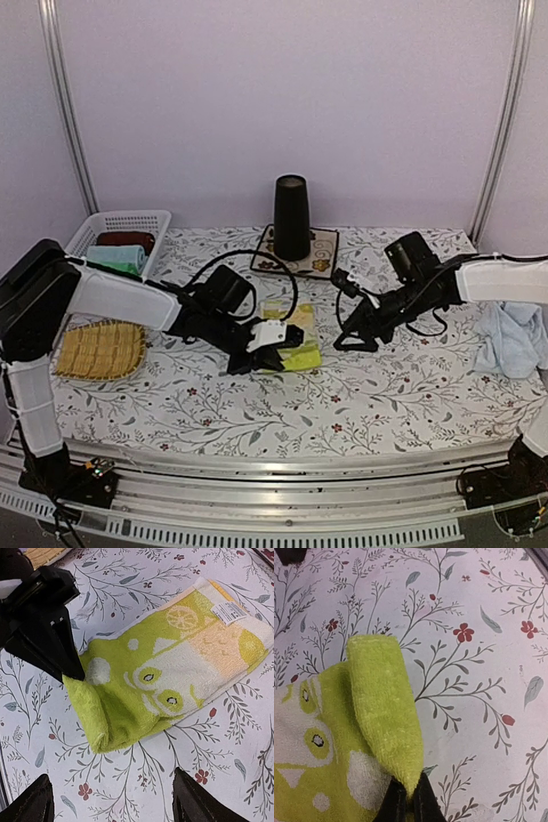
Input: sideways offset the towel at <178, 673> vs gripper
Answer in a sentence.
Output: Taken left-right from the claw, the towel at <178, 673> is located 6.4 cm to the right.
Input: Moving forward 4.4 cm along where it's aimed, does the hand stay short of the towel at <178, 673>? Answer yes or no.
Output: yes
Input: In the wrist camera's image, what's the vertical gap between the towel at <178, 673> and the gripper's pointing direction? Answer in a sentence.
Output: In tool coordinates, the vertical delta from the gripper's pointing axis to the towel at <178, 673> is 2.0 cm up.
